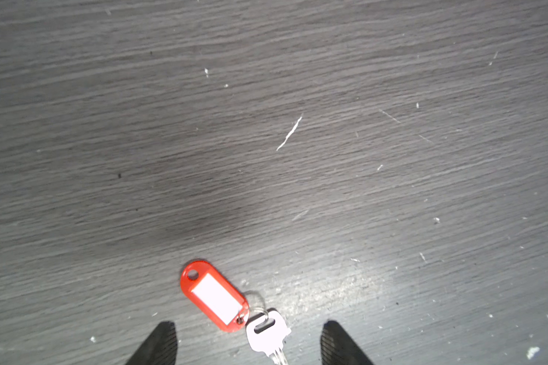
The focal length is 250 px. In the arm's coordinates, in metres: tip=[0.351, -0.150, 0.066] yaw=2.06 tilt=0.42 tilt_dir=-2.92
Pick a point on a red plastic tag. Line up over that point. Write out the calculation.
Red plastic tag: at (214, 296)
Going straight down, the gripper lands at: (232, 279)
Error right in the image ≈ -0.011 m
Error up in the image ≈ -0.009 m
Image right, in the arm's axes = (cos(yaw), sin(yaw)) = (cos(2.06), sin(2.06)) = (-0.470, 0.883)
Image up, in the arm's axes = (-sin(yaw), cos(yaw)) = (-0.883, -0.470)
Move = error right · image right + error up · image up = -0.011 · (-0.470, 0.883) + (-0.009) · (-0.883, -0.470) = (0.013, -0.005) m
Target = tip + move = (0.351, -0.150) + (0.013, -0.005) = (0.364, -0.155) m
Length of the move = √(0.013² + (-0.005)²) = 0.014 m
Lined up to begin with (within 0.02 m)? 0.014 < 0.02, so yes
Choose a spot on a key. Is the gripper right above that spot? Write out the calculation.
Key: at (267, 340)
Going straight down, the gripper lands at: (232, 279)
Error right in the image ≈ 0.022 m
Error up in the image ≈ -0.039 m
Image right, in the arm's axes = (cos(yaw), sin(yaw)) = (cos(2.06), sin(2.06)) = (-0.470, 0.883)
Image up, in the arm's axes = (-sin(yaw), cos(yaw)) = (-0.883, -0.470)
Move = error right · image right + error up · image up = 0.022 · (-0.470, 0.883) + (-0.039) · (-0.883, -0.470) = (0.024, 0.038) m
Target = tip + move = (0.351, -0.150) + (0.024, 0.038) = (0.375, -0.112) m
Length of the move = √(0.024² + 0.038²) = 0.045 m
Lined up (within 0.02 m)? 0.045 ≥ 0.02, so no
